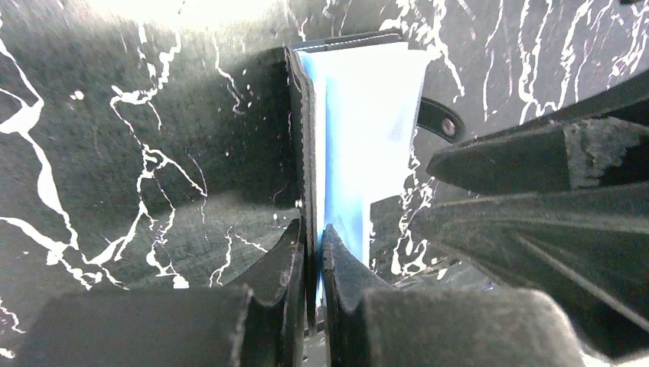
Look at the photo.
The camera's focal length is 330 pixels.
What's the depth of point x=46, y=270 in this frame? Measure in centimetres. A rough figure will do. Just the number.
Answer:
16
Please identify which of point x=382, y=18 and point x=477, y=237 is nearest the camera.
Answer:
point x=477, y=237
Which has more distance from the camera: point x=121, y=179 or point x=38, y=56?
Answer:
point x=121, y=179
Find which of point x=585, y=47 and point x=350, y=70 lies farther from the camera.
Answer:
point x=585, y=47
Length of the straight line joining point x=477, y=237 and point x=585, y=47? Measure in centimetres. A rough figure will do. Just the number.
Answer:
28
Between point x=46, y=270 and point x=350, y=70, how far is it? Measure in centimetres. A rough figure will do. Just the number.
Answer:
18
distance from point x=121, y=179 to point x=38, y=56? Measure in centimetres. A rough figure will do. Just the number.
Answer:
6
